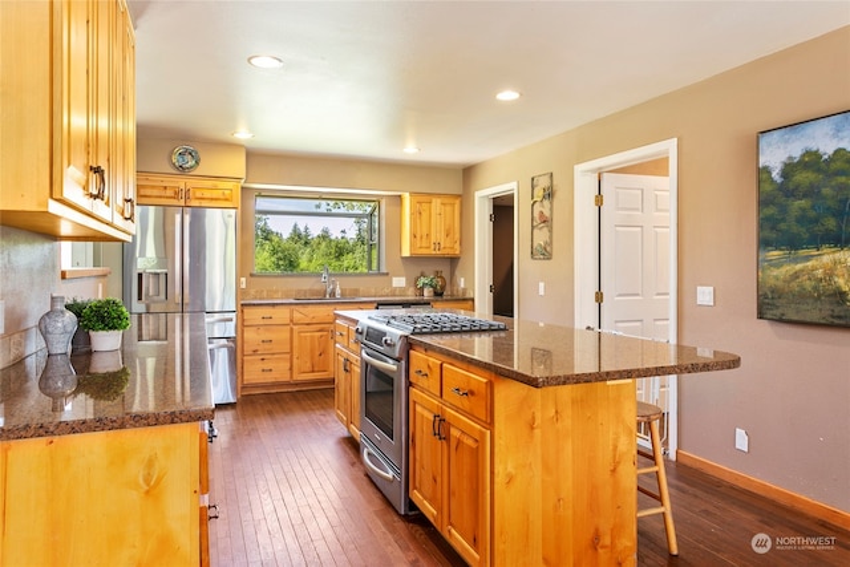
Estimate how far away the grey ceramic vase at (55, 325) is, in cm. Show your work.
Endpoints: (64, 297), (48, 354)
True span ≈ 21.1 cm
Apparent span = sqrt((64 - 48)^2 + (354 - 297)^2) = 59 px
Focal length ≈ 540 px
Depth = focal length * true span / apparent span = 540 * 21.1 / 59 = 193.1 cm
